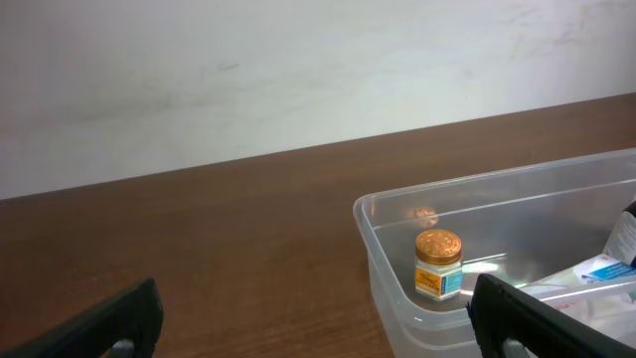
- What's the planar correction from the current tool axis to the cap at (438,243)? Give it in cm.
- 10.5 cm to the right, 10.2 cm down
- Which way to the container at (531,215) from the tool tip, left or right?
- Right
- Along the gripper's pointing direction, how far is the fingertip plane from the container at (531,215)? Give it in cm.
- 19.8 cm
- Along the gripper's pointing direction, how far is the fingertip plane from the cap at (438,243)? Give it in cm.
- 15.9 cm
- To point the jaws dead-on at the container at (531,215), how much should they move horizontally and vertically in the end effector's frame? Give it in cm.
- 20.9 cm to the right, 9.8 cm down
